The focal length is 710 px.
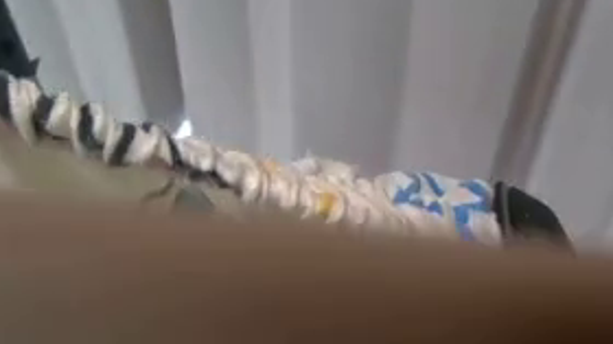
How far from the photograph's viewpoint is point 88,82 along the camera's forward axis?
1.256 m

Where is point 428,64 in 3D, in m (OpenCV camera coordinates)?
(0.170, -0.147, 0.980)

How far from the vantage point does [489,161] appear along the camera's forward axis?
42.53 inches

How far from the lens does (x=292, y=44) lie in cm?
102.9

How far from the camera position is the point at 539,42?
89.4 cm

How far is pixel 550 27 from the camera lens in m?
0.872

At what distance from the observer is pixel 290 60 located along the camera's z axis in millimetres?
1048

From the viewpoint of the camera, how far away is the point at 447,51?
0.955 metres

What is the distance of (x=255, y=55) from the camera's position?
3.496 feet

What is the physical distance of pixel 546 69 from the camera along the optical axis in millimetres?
913
